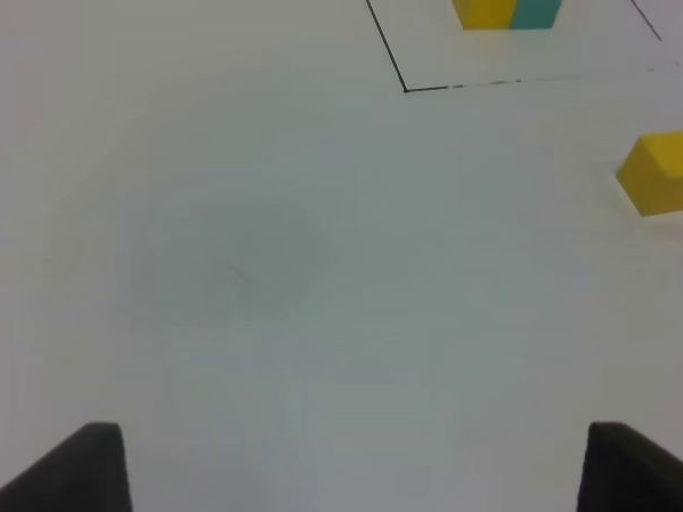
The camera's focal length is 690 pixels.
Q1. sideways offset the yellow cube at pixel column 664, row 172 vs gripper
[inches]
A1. right by 7.9 inches

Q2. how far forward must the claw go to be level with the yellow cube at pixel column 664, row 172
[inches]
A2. 12.8 inches

